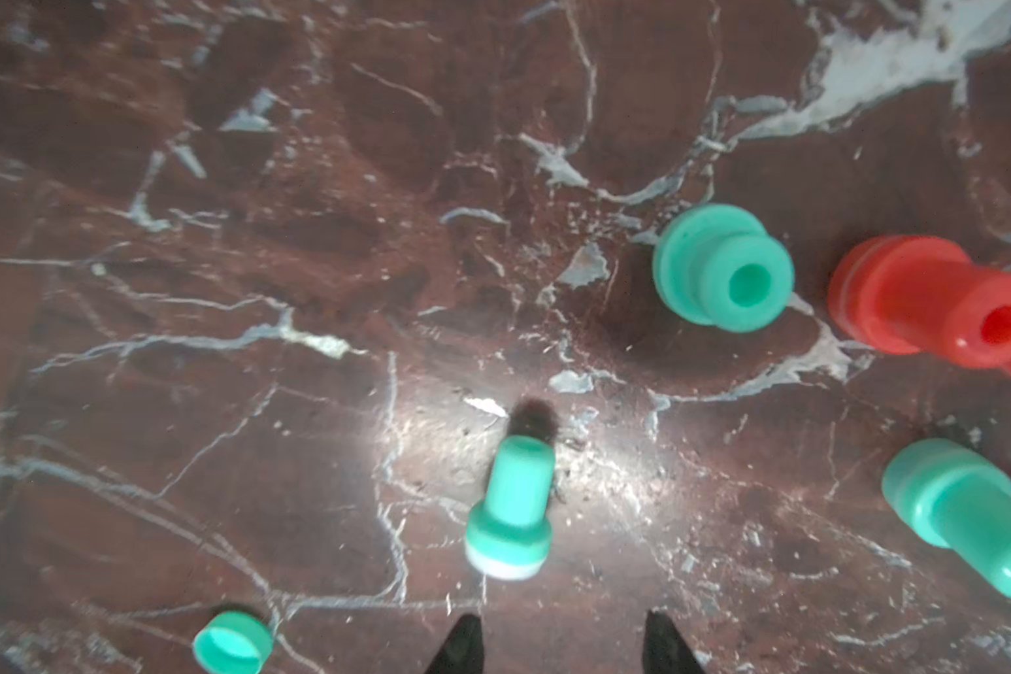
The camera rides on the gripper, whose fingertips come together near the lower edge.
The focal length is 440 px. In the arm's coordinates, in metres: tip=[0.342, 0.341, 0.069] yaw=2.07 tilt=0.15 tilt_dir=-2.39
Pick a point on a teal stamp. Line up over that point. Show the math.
Teal stamp: at (508, 505)
Going straight down, the gripper lands at: (570, 494)
Gap right in the image ≈ -0.018 m
Gap up in the image ≈ 0.007 m, ignoring height (the point only appears below the landing spot because of the viewpoint)
Image right, in the arm's axes = (cos(yaw), sin(yaw)) = (cos(2.07), sin(2.07)) = (-0.479, 0.878)
Image up, in the arm's axes = (-sin(yaw), cos(yaw)) = (-0.878, -0.479)
Move = gap right × image right + gap up × image up = -0.018 × (-0.479, 0.878) + 0.007 × (-0.878, -0.479) = (0.002, -0.019) m
Target = tip + move = (0.342, 0.341) + (0.002, -0.019) = (0.344, 0.322) m
Length of the move = √(0.002² + (-0.019)²) = 0.019 m
Lined up to begin with (within 0.02 m)? 0.019 < 0.02, so yes
